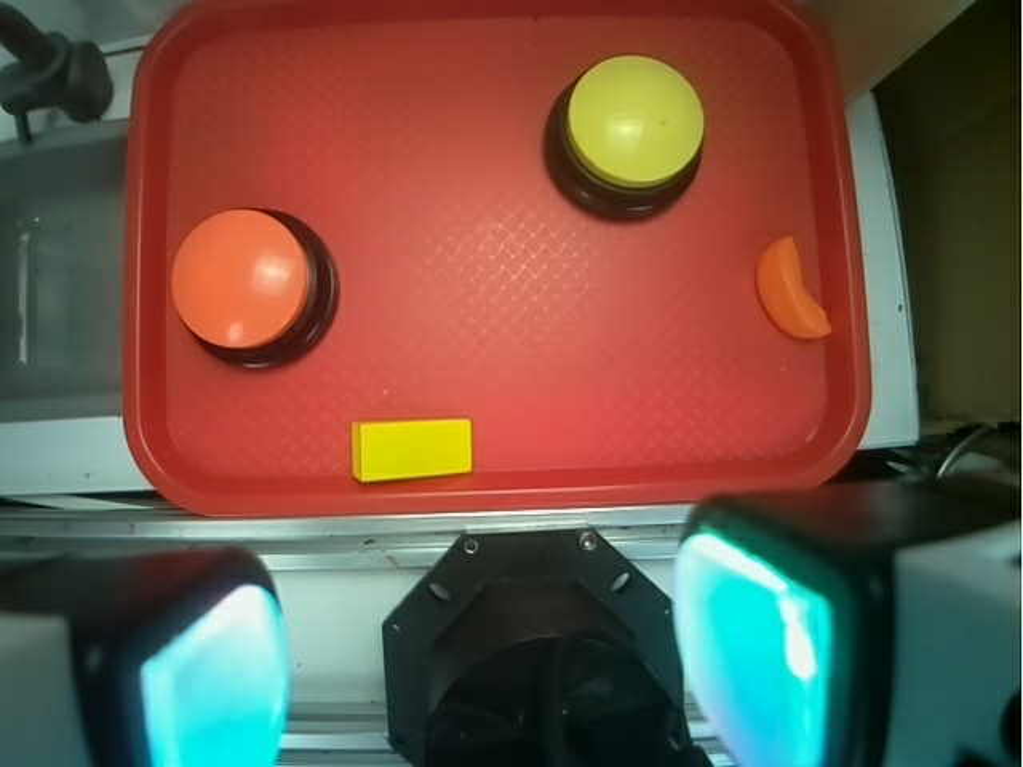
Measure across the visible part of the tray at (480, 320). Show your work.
Actual size: about 40.2 cm
Edges: (125, 258), (859, 258)
Size in the image = 859 - 125 = 734 px
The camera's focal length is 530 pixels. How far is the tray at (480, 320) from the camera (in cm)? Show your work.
Depth = focal length * actual size / size in the image = 530 * 40.2 / 734 = 29.0 cm
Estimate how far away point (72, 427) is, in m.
0.288
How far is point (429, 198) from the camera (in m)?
0.291
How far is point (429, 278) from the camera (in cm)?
28.9
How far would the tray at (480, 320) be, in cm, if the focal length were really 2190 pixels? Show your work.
Depth = focal length * actual size / size in the image = 2190 * 40.2 / 734 = 119.9 cm
